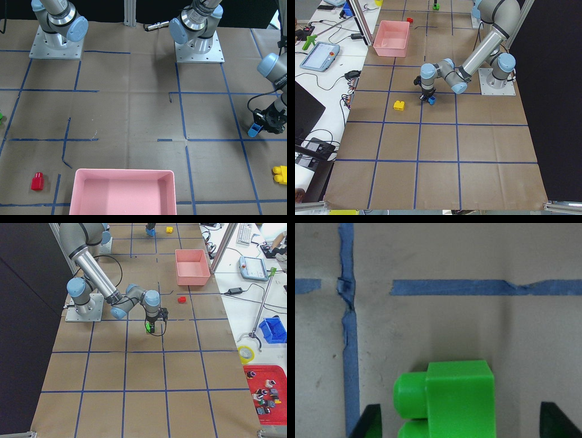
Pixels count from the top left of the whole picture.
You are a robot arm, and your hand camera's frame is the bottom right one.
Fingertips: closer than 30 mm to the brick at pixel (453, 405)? Yes
